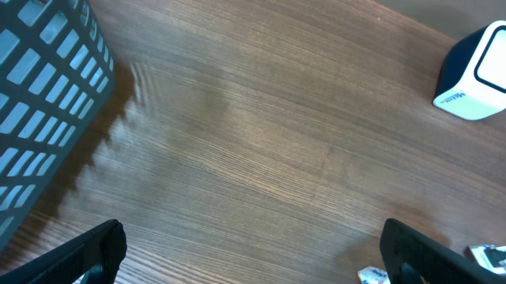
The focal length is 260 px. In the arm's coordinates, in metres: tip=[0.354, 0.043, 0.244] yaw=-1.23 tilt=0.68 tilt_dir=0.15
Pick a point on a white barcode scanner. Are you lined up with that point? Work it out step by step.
White barcode scanner: at (471, 85)
Where the gripper would land, going straight down: (222, 206)
Offset right in the picture ≈ 0.352 m
Offset up in the picture ≈ 0.174 m
Picture right, in the arm's axes = (cos(yaw), sin(yaw)) = (cos(-1.23), sin(-1.23)) = (0.334, -0.942)
Picture up, in the arm's axes = (-sin(yaw), cos(yaw)) = (0.942, 0.334)
Move = offset right · picture right + offset up · picture up = 0.352 · (0.334, -0.942) + 0.174 · (0.942, 0.334) = (0.281, -0.273) m
Target = tip + move = (0.354, 0.043) + (0.281, -0.273) = (0.635, -0.230) m
Length of the move = √(0.281² + (-0.273)²) = 0.392 m
Lined up (within 0.02 m)? 0.392 ≥ 0.02, so no
